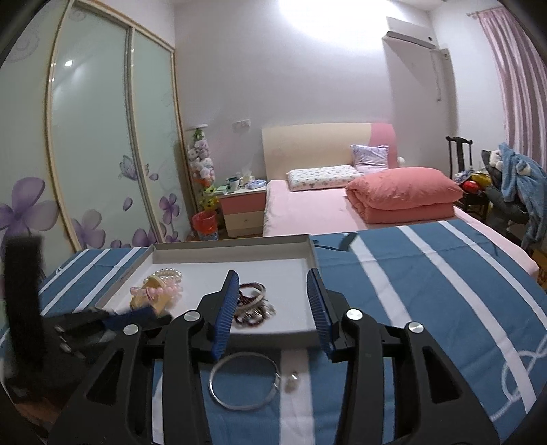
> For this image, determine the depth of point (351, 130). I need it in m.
1.968 metres
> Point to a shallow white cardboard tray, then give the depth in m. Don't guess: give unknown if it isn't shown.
(309, 337), 0.184 metres
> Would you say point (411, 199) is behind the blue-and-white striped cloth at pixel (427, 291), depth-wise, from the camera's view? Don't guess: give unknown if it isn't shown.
yes
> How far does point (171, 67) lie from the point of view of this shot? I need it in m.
1.692 metres
